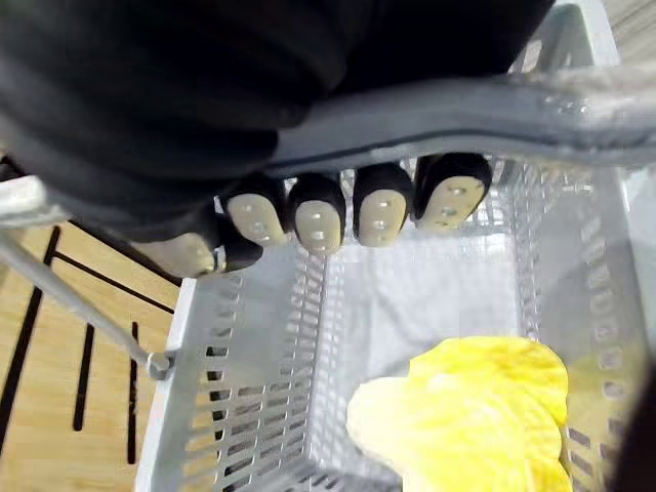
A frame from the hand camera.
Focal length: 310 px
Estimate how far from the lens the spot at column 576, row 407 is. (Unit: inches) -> 6.4 in.
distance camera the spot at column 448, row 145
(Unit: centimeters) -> 6.4 cm.
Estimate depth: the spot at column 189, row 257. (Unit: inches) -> 3.5 in.
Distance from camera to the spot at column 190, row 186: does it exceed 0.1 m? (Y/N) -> N.
